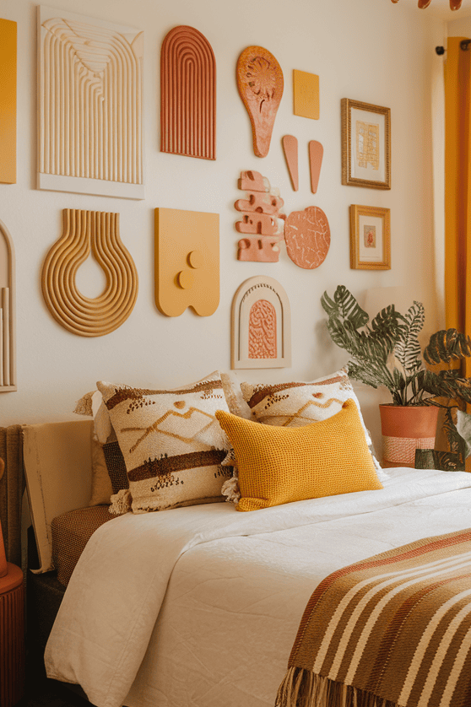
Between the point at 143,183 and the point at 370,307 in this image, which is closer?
the point at 143,183

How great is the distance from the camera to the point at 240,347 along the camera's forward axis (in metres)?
3.47

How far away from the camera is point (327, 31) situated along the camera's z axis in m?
3.81

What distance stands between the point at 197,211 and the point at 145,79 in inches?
21.9

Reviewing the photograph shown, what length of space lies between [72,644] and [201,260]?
1618mm

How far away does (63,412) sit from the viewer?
2.93 metres

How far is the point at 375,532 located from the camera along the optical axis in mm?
2149

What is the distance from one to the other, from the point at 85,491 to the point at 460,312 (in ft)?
7.62

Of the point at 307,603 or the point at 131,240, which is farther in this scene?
the point at 131,240

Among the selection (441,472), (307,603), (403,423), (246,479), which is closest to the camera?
(307,603)

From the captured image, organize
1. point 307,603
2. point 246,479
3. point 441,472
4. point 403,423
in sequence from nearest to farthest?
point 307,603, point 246,479, point 441,472, point 403,423

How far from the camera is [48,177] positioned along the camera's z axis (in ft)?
9.38

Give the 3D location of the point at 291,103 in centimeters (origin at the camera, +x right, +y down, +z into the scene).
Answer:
(26, -114, 366)

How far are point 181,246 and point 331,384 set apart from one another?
0.82 meters

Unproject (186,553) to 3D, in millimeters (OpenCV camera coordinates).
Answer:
(-127, 516, 2078)

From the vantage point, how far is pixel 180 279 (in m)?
3.22

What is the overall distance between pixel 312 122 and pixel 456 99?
89cm

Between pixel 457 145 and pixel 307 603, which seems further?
pixel 457 145

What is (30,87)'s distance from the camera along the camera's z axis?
9.33ft

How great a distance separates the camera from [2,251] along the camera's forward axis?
277 centimetres

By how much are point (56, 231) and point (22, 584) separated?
48.8 inches

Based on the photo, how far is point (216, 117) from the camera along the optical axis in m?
3.38

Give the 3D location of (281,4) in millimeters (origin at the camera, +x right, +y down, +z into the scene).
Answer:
(208, -1582, 3624)
